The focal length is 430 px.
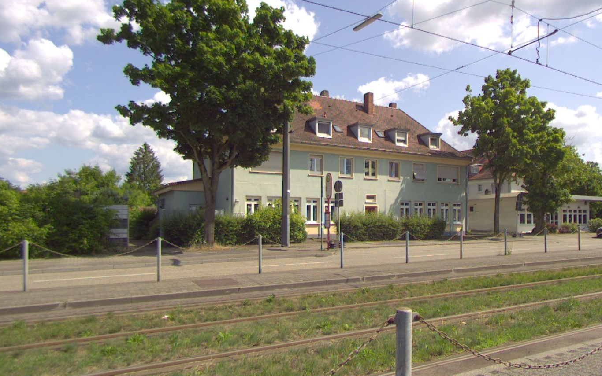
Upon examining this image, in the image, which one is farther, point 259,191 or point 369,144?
point 369,144

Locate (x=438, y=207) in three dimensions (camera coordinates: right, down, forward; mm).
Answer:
(11359, 1492, 34818)

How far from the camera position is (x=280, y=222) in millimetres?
22371

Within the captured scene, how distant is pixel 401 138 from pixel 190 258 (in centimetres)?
2260

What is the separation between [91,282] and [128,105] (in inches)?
380

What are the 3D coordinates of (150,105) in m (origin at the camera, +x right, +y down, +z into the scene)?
(-6.09, -3.24, 18.50)

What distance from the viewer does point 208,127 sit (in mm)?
19239

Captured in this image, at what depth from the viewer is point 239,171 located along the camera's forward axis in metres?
27.6

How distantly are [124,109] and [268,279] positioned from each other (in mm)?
11972

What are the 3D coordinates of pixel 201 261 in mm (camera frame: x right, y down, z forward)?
(-3721, 2675, 16674)

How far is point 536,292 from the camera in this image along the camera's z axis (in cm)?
823

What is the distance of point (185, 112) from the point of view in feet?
62.7

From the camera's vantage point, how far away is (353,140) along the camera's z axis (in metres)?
31.6

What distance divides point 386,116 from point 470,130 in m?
7.25

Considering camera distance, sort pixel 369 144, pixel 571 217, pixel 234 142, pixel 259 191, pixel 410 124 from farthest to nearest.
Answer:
pixel 571 217 > pixel 410 124 > pixel 369 144 > pixel 259 191 > pixel 234 142

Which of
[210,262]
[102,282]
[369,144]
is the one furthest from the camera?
[369,144]

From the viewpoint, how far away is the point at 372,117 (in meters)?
36.4

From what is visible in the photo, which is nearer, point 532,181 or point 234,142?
point 234,142

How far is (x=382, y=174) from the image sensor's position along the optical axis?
1273 inches

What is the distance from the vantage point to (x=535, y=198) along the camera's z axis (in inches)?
1444

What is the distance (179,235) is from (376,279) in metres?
14.4

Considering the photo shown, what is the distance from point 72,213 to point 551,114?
31.8 metres

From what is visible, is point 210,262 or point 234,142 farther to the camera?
point 234,142
